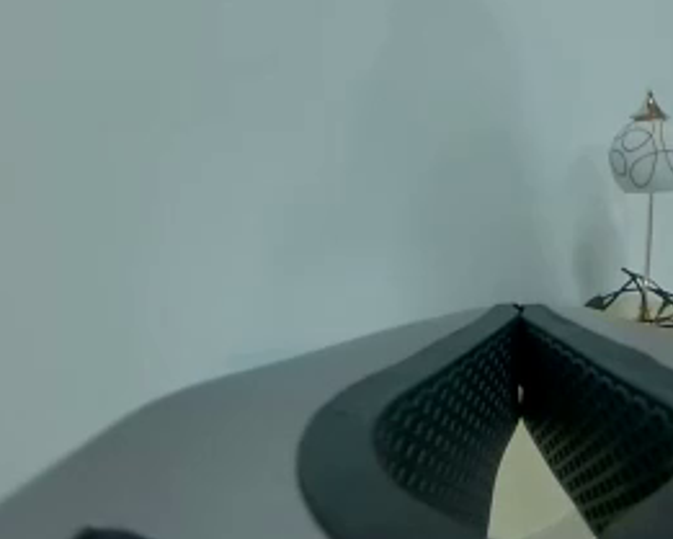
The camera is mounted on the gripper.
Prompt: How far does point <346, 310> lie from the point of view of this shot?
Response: Around 64.4 cm.

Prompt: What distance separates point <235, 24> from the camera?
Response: Around 52.5 cm.

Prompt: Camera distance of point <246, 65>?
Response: Around 54.2 cm.

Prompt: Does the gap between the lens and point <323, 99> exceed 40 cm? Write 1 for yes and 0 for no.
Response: 1

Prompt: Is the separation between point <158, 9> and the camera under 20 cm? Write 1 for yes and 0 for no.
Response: 0

